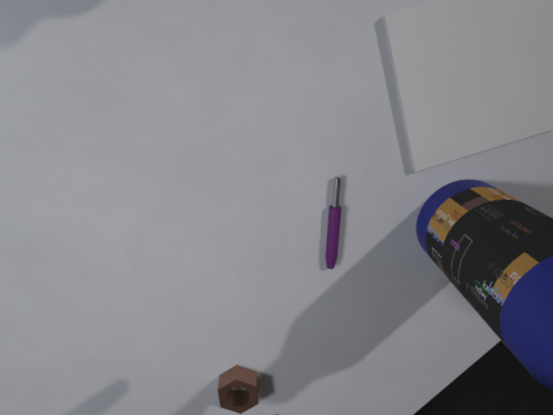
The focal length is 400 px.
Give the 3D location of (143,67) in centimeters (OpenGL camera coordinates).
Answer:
(-6.8, 7.1, -20.1)

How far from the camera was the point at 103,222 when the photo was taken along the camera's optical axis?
0.230 metres

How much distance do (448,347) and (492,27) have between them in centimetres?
20.0

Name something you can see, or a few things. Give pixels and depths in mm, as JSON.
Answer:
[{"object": "bottle", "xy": [497, 264], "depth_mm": 162}, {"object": "nut", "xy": [235, 396], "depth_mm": 271}, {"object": "plug", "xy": [333, 226], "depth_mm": 228}]

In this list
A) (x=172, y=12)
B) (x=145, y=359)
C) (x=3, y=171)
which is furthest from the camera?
(x=145, y=359)

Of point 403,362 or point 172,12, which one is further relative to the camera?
point 403,362

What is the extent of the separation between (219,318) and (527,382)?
0.576 metres

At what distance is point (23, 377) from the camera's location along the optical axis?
266 mm

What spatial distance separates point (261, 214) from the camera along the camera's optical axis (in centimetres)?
23.2

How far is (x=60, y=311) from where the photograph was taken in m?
0.249

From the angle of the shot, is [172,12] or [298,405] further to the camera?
[298,405]

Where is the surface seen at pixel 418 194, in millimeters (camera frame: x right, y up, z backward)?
(83, 7, -231)

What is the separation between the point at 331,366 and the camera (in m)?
0.273

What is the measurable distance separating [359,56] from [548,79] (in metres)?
0.099

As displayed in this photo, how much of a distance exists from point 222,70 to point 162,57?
0.101ft

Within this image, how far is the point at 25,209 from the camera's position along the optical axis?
22.5 cm

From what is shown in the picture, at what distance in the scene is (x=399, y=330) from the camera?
0.265 meters

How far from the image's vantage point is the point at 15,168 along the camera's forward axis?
8.53 inches
